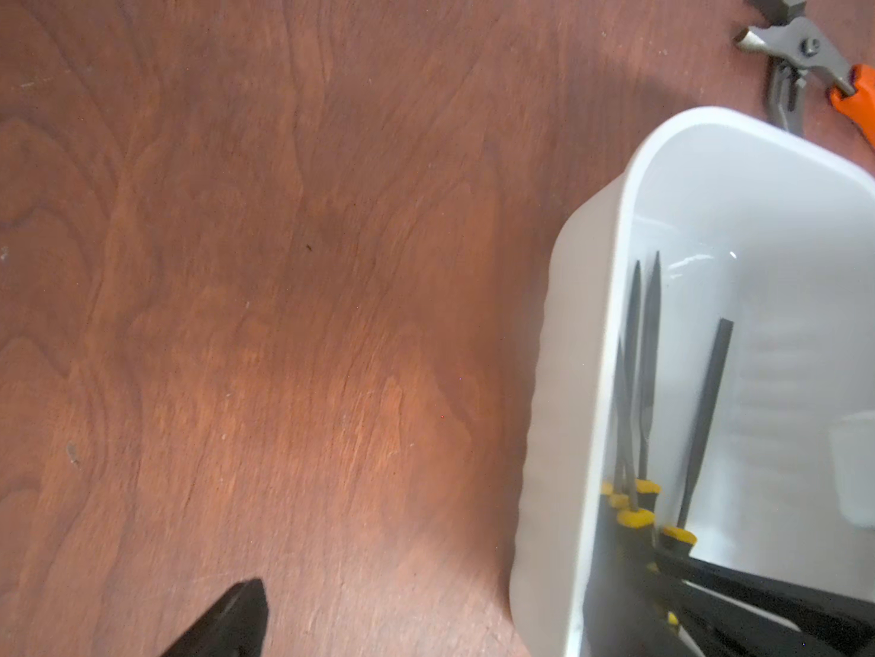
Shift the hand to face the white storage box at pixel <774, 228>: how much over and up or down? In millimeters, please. Right by 190 mm, up by 49 mm.
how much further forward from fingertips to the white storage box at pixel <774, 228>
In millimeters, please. About 164 mm.
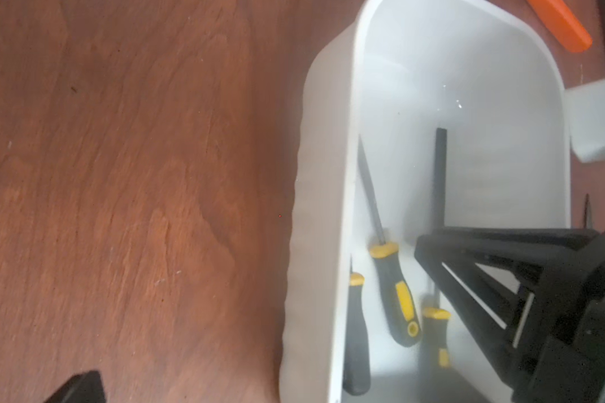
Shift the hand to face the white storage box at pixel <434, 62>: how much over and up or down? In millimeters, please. Right by 112 mm, up by 27 mm.
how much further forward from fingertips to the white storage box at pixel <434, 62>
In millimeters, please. About 195 mm.
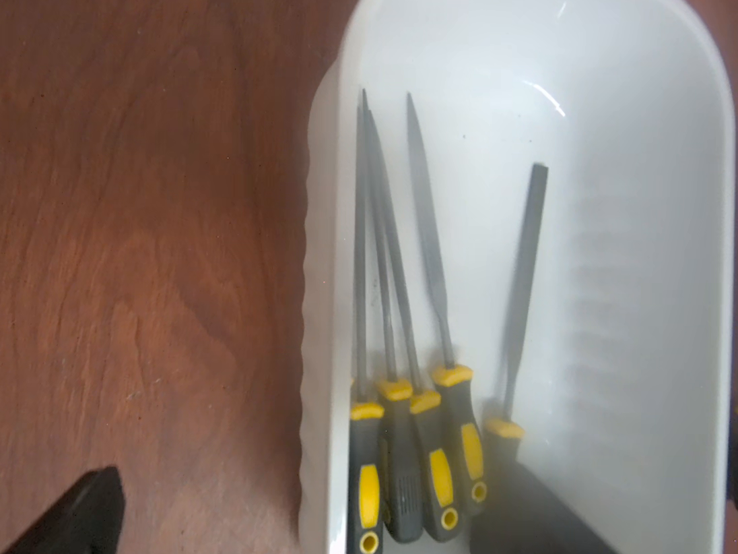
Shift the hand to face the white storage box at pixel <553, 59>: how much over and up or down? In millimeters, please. Right by 117 mm, up by 52 mm.
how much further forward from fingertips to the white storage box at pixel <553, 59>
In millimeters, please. About 165 mm.
